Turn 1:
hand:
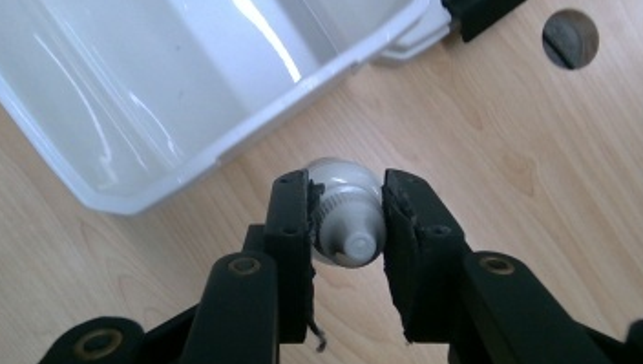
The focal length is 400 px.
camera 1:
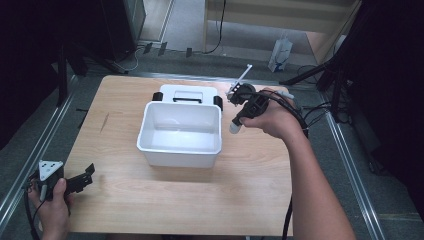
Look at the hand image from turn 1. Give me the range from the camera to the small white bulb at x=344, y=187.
10.5cm
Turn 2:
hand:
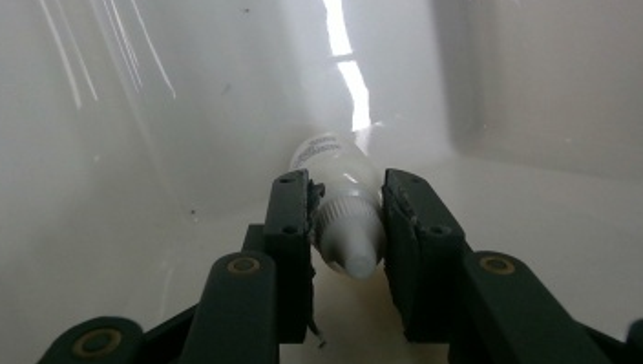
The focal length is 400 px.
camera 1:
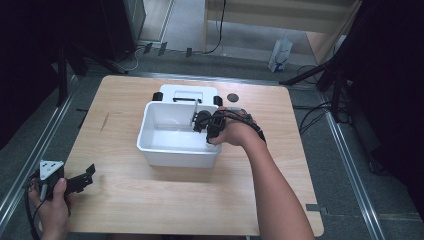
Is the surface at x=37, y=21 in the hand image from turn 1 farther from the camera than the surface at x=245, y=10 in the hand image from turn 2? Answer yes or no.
Yes
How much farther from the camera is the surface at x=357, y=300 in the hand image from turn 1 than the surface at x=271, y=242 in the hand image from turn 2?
21.7cm
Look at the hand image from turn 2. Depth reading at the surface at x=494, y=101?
18.3cm
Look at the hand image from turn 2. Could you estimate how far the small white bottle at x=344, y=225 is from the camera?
9.4cm
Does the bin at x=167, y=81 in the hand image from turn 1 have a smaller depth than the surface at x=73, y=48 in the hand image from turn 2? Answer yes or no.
No
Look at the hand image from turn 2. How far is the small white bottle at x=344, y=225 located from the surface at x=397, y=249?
1.3cm
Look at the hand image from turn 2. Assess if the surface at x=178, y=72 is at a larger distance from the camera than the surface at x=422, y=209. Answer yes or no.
Yes
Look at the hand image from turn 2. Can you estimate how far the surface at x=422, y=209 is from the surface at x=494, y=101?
12.1cm
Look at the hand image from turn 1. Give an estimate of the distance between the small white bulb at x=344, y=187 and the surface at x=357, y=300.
21.0cm
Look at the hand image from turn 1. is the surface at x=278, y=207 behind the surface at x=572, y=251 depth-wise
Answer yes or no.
No
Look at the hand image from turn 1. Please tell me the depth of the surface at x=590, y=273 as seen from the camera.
32.0cm
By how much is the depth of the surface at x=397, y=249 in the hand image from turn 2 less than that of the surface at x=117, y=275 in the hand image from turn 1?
18.4cm
